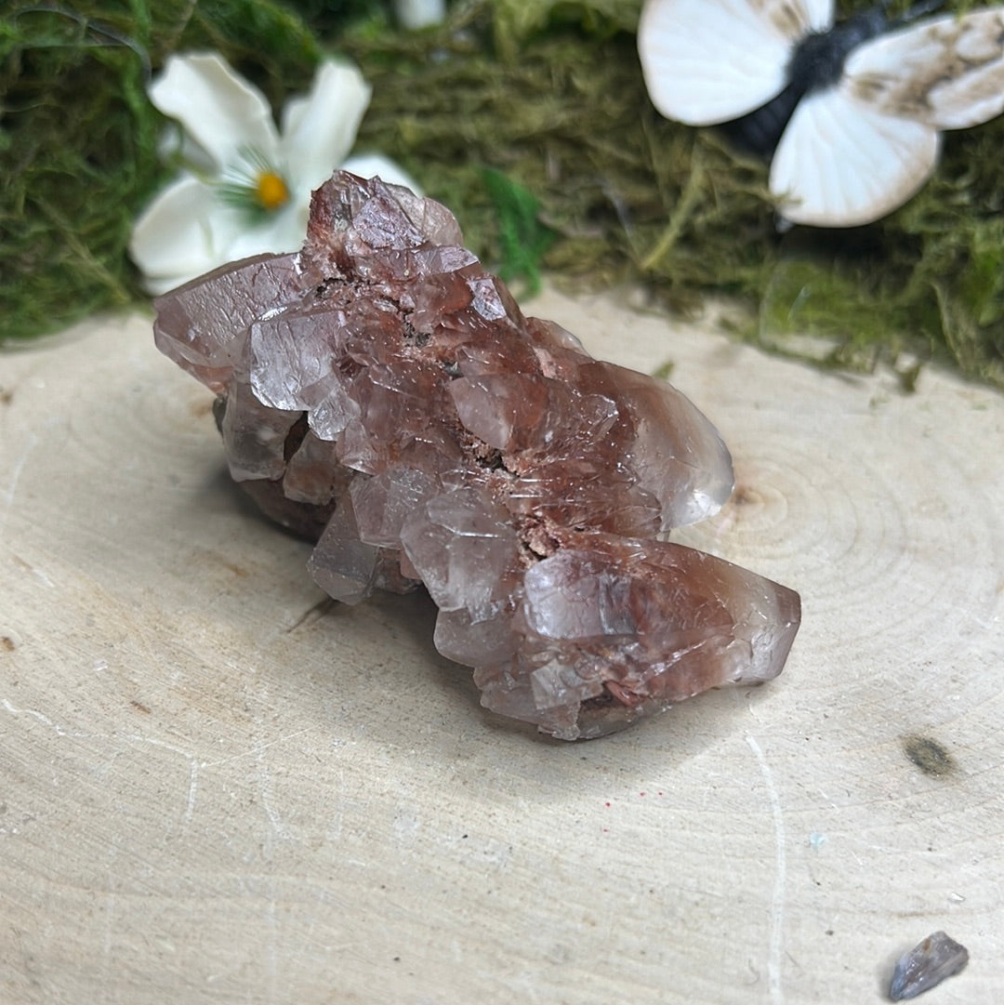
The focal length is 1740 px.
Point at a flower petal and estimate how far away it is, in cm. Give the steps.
Position in the image: (215, 107)
Endpoints: (164, 67), (276, 155)
Span in the image = sqrt((276 - 164)^2 + (155 - 67)^2) = 142 px
Real span ≈ 2.2 cm
Distance from the camera = focal length * real span / span in the image = 1740 * 2.2 / 142 = 27.0 cm
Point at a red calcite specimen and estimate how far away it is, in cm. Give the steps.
Position in the image: (476, 463)
Endpoints: (225, 268), (763, 680)
Span in the image = sqrt((763 - 225)^2 + (680 - 268)^2) = 678 px
Real span ≈ 8.2 cm
Distance from the camera = focal length * real span / span in the image = 1740 * 8.2 / 678 = 21.0 cm
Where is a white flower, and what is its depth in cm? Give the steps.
Position in the image: (245, 165)
Endpoints: (133, 258), (358, 72)
Span in the image = sqrt((358 - 133)^2 + (258 - 72)^2) = 292 px
Real span ≈ 4.6 cm
Distance from the camera = focal length * real span / span in the image = 1740 * 4.6 / 292 = 27.4 cm
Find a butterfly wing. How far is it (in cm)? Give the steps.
Position in the image: (848, 162)
Endpoints: (770, 176), (937, 146)
Span in the image = sqrt((937 - 770)^2 + (176 - 146)^2) = 170 px
Real span ≈ 2.6 cm
Distance from the camera = focal length * real span / span in the image = 1740 * 2.6 / 170 = 26.6 cm
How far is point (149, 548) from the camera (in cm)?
23.2
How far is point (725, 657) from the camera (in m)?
0.204
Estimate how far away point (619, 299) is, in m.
0.277
